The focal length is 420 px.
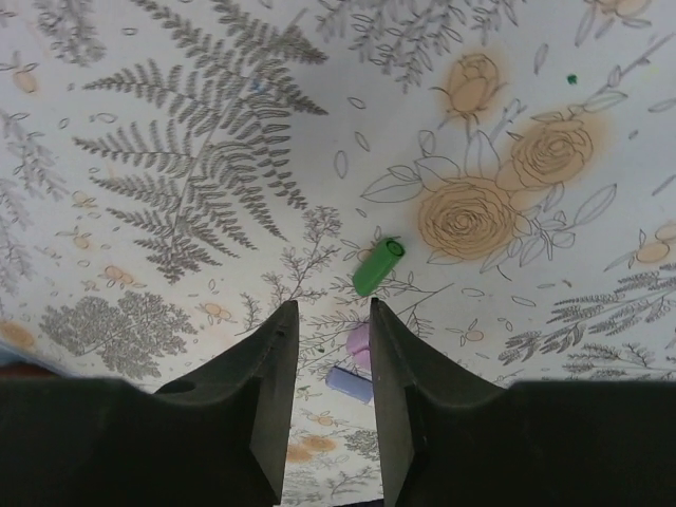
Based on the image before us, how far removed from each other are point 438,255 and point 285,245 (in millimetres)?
72

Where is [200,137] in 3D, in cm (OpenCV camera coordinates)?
(-5.7, -4.9, 17.0)

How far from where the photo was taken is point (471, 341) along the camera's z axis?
0.740ft

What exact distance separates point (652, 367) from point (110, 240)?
0.295 meters

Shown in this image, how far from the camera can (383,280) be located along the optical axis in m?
0.206

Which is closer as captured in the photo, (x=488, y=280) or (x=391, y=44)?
(x=391, y=44)

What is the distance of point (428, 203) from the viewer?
172 mm

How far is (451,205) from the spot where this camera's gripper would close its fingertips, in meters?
0.066

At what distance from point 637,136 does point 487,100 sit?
0.053 m

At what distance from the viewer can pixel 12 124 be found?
0.593 feet

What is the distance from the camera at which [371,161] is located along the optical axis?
0.163 m

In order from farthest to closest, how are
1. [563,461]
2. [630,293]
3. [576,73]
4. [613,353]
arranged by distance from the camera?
[613,353] > [630,293] > [576,73] > [563,461]

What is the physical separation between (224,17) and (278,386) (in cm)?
12.0

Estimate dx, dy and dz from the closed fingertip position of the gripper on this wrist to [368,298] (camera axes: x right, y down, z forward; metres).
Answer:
(0.017, 0.002, 0.067)

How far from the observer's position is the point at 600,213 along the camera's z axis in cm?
16.2

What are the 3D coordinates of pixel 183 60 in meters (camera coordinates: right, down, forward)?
(-0.056, -0.071, 0.149)

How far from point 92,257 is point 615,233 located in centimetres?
26.0

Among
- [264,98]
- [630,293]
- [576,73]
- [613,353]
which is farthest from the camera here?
[613,353]

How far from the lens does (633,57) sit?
0.410 feet

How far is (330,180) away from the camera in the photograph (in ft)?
0.566

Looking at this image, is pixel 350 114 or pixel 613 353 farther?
pixel 613 353

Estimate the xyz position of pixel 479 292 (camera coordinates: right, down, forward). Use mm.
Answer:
(68, 16, 200)

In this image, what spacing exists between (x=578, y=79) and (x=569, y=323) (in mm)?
122

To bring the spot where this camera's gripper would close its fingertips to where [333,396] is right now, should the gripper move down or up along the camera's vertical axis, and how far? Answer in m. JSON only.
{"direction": "down", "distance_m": 0.078}

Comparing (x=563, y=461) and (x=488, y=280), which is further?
(x=488, y=280)

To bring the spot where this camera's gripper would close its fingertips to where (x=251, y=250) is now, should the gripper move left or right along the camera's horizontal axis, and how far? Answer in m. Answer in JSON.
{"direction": "left", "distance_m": 0.042}

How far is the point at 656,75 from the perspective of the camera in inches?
5.00
